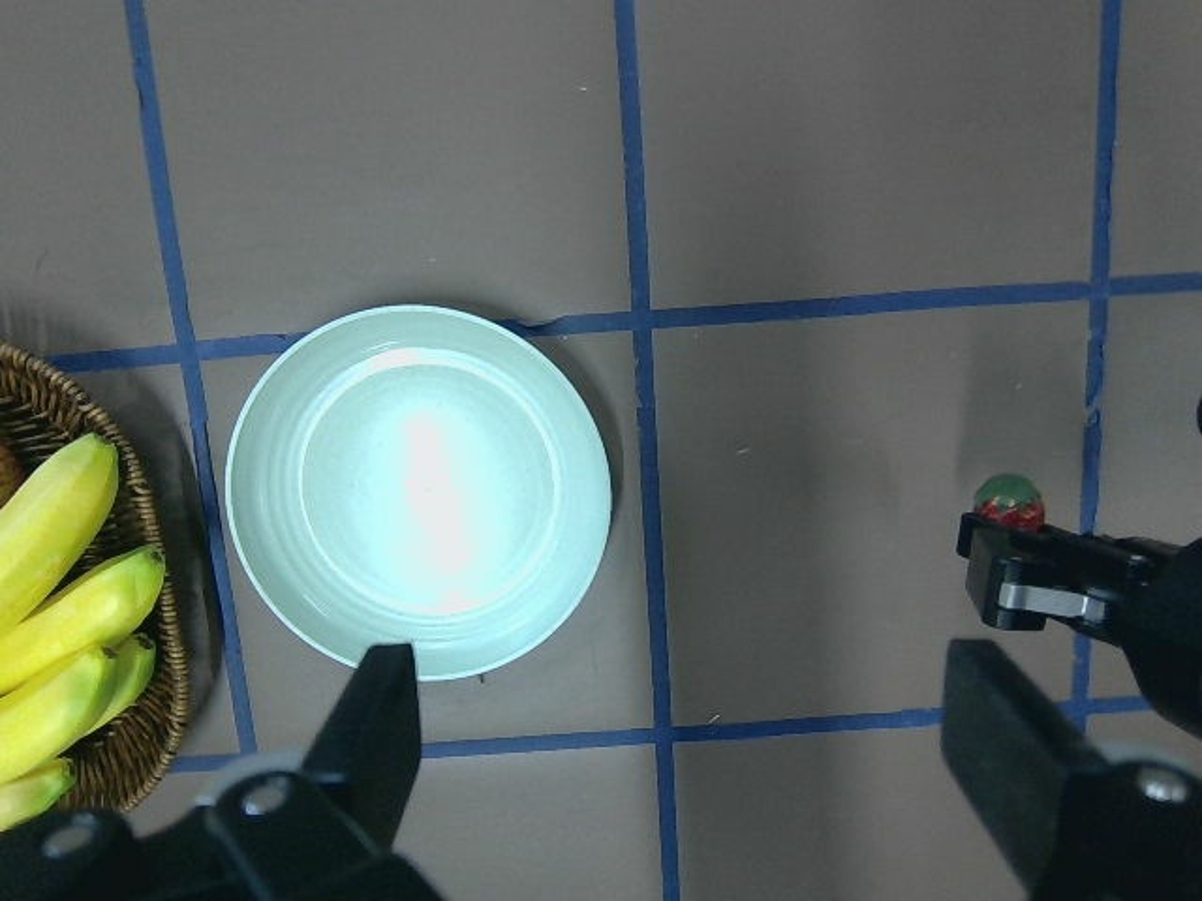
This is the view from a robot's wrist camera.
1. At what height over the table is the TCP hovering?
The drop is 12.3 inches.
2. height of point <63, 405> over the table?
Its height is 1.0 inches.
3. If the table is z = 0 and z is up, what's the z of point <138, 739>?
Its height is 0.9 inches.
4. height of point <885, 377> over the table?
It's 0.0 inches up.
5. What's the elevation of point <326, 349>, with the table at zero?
It's 0.7 inches up.
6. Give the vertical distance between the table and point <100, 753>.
It's 0.7 inches up.
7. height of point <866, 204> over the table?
Its height is 0.0 inches.
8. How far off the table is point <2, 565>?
Its height is 3.1 inches.
